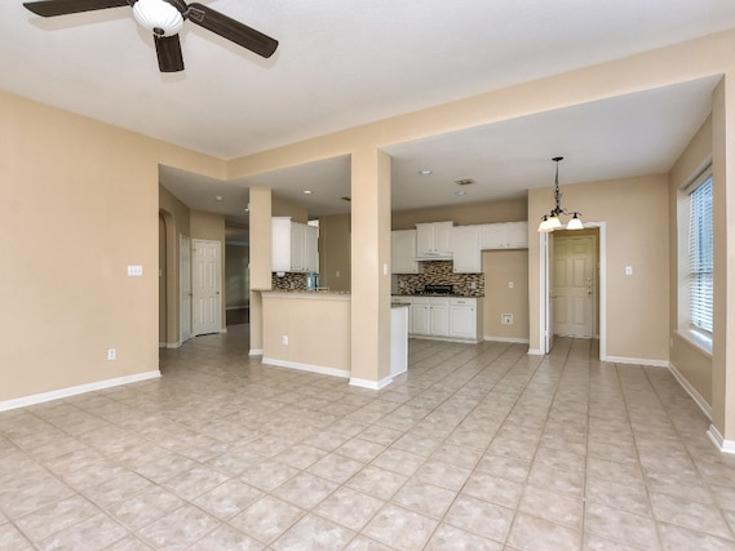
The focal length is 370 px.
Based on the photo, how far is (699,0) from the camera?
7.66 ft

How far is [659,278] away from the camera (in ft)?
17.1

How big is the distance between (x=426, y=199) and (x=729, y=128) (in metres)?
4.37

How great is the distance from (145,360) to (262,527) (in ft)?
10.9

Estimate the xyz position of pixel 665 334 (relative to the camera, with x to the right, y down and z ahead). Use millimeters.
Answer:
(3985, 795, 5185)

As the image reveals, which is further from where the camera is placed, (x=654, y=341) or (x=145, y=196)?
(x=654, y=341)

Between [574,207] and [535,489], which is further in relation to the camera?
[574,207]

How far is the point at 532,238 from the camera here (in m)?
6.08

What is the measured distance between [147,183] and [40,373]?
7.54ft

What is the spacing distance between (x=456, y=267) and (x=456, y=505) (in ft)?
18.6

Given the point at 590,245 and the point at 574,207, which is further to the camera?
the point at 590,245

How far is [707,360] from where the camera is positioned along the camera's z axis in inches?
137

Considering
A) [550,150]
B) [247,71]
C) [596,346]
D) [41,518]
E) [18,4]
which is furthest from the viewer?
[596,346]

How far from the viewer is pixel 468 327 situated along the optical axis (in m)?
6.91

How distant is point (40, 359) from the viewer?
3.48 m

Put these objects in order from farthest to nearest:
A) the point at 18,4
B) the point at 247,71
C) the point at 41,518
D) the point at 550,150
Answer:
the point at 550,150 → the point at 247,71 → the point at 18,4 → the point at 41,518

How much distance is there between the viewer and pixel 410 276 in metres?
8.14

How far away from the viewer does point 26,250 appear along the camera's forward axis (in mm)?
3389

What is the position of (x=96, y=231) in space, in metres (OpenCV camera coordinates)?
(-2.92, -0.47, 3.89)

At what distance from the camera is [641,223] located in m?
5.32

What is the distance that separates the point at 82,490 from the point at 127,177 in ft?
11.1

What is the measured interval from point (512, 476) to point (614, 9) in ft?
9.69

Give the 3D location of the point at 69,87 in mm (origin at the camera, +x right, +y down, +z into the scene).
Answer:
(-2654, -1676, 3198)
